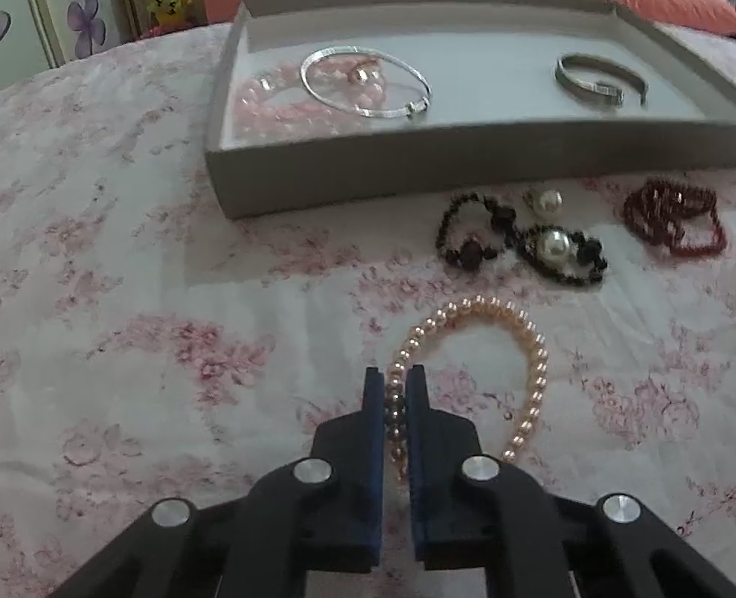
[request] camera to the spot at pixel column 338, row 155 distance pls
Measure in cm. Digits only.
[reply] 16.5
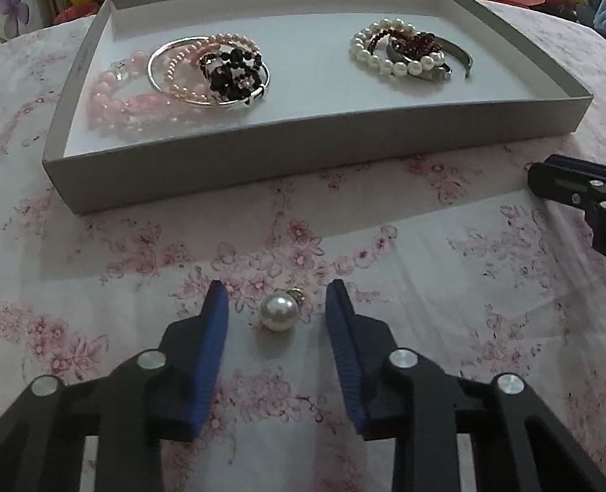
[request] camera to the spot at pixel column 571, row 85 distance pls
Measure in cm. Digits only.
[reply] 19.2
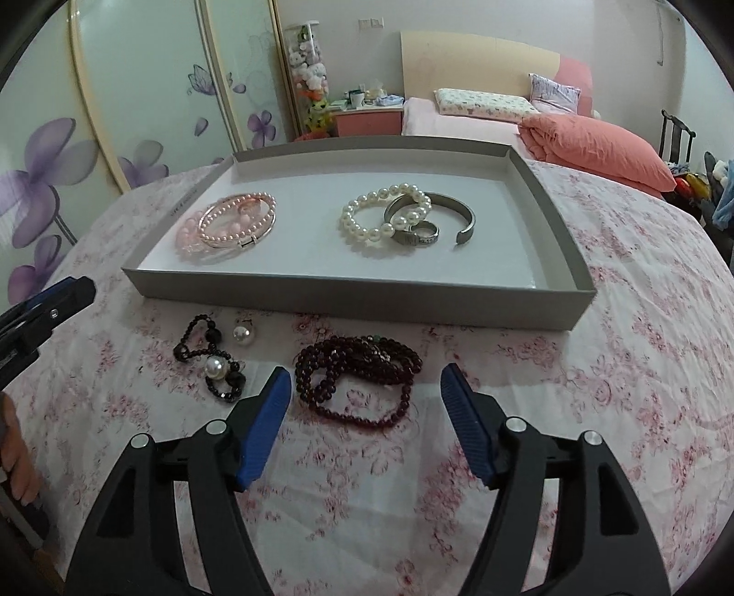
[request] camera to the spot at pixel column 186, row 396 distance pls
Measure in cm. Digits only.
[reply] 13.1
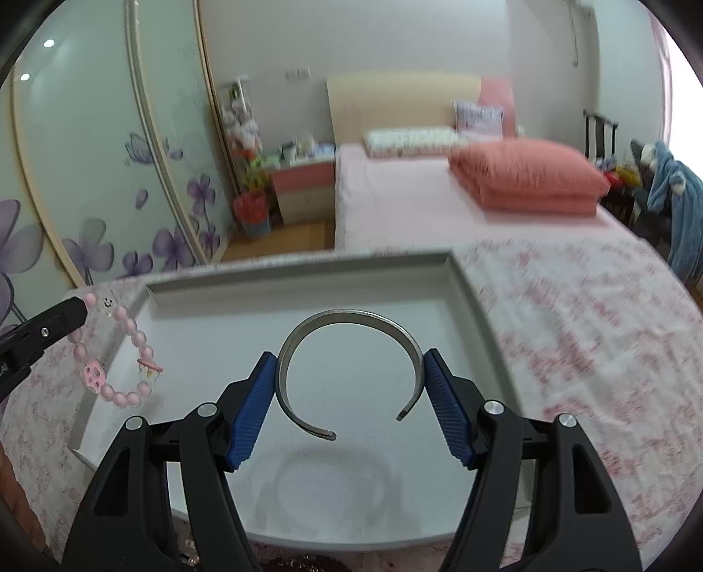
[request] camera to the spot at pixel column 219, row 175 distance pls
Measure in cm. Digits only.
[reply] 174.2
